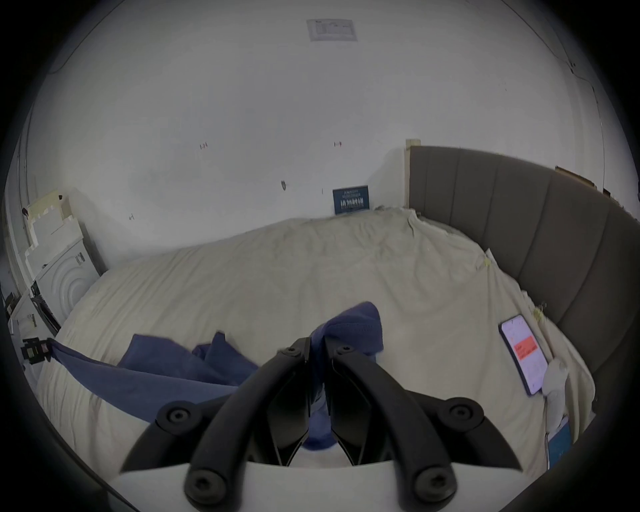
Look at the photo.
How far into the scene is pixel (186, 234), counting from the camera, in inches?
34.1 inches

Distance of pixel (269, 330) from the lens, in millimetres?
347 millimetres

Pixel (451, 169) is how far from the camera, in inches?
18.5 inches

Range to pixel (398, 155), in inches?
31.4 inches

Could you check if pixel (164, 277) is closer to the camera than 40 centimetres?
no

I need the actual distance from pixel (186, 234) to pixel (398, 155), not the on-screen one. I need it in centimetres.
118.2 centimetres

